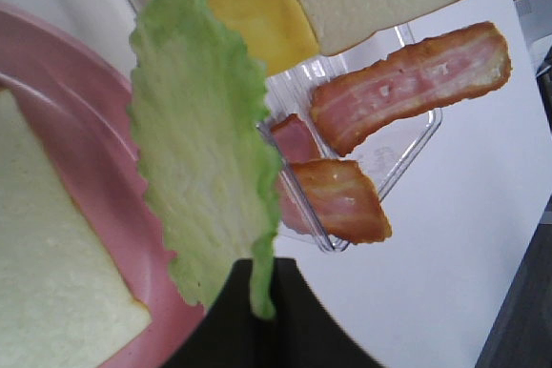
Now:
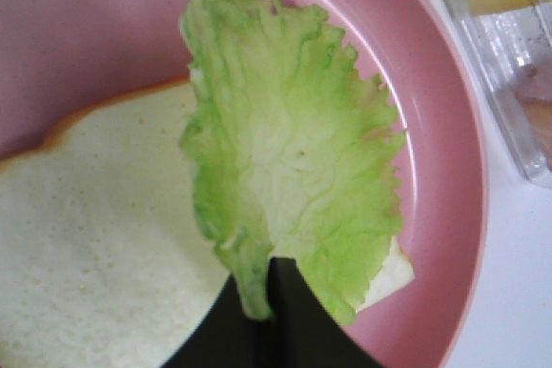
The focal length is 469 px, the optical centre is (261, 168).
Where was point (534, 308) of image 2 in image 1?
hidden
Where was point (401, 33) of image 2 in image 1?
[116, 114]
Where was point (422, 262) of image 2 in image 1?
[164, 318]
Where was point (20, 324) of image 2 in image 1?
out of view
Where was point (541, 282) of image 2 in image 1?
hidden
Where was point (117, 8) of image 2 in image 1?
out of view
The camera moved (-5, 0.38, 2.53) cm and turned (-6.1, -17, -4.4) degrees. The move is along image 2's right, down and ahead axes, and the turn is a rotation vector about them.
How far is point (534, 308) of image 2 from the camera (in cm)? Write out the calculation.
Same point in image 1: hidden, so can't triangulate
Depth ≈ 24.8 cm
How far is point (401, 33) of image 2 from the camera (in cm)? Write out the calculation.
Same point in image 1: (116, 114)
Lens distortion: small
Without the rotation = (116, 114) rotated by (6.1, 17, 4.4) degrees = (265, 60)
Shift in x = 265 - 401 = -136 px
Pixels from centre = 265 - 261 = 4 px
Depth = (focal length × move right - pixels from centre × move ahead) / shift = (469 × (-5) - 4 × 2.53) / (-136) = (-2345 - 10.12) / (-136) = -2355.12 / (-136) = 17.3 cm
